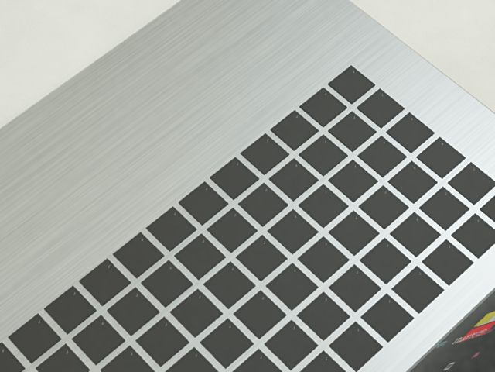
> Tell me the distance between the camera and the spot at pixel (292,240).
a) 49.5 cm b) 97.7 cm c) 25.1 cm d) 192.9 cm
a
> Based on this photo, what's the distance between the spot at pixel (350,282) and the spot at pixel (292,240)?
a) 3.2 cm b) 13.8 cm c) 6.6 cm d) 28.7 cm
a
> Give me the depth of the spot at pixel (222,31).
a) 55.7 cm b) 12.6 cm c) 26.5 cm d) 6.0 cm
a
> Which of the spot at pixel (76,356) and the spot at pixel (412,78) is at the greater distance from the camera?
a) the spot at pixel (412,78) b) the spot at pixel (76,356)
a
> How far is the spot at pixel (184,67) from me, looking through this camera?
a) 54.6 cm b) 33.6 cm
a
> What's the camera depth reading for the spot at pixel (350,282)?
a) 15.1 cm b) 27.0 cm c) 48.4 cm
c
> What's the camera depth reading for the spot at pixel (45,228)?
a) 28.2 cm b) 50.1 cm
b
